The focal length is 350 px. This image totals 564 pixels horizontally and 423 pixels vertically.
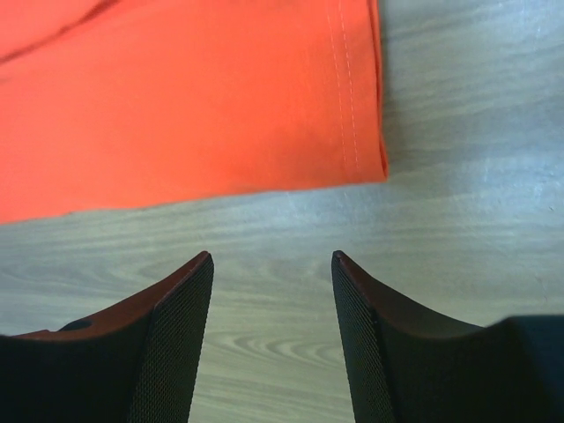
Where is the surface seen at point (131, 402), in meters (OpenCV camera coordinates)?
(-0.032, 0.040, 0.072)

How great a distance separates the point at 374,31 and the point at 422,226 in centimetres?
10.0

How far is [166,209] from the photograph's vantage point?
251 mm

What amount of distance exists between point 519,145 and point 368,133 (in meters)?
0.067

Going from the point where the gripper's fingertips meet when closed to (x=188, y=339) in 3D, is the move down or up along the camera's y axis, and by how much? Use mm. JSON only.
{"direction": "down", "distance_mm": 21}

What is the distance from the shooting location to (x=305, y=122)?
180 millimetres

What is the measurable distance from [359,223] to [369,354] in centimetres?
12.1

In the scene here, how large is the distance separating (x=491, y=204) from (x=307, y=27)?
124 millimetres

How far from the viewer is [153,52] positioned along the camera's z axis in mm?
203

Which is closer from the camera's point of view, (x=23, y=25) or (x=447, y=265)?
(x=447, y=265)

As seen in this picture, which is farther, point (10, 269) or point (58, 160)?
point (10, 269)

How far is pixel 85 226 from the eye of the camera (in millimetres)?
295

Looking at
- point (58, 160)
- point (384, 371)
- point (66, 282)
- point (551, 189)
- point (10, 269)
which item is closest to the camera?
point (384, 371)

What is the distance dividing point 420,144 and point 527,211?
2.33 inches

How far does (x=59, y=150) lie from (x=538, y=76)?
11.82 inches

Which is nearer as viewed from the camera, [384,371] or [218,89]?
[384,371]

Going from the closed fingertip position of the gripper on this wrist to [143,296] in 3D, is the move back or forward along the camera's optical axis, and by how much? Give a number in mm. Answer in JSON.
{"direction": "back", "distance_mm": 53}

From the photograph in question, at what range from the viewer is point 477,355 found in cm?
4.3

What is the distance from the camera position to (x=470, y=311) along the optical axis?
0.195 metres

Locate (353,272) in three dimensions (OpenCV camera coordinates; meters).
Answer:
(0.023, 0.020, 0.115)

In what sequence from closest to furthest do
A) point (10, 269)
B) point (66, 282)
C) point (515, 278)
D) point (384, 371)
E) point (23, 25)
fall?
point (384, 371)
point (515, 278)
point (23, 25)
point (66, 282)
point (10, 269)

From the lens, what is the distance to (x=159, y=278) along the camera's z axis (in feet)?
0.937

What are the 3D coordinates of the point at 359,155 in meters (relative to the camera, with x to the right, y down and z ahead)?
(0.036, -0.028, 0.165)

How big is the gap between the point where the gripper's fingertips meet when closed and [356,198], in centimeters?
7.0

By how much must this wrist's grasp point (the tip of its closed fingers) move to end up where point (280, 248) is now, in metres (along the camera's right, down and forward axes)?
(0.004, 0.003, 0.078)

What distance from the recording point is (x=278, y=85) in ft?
0.601

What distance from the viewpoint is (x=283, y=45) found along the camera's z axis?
0.572 ft
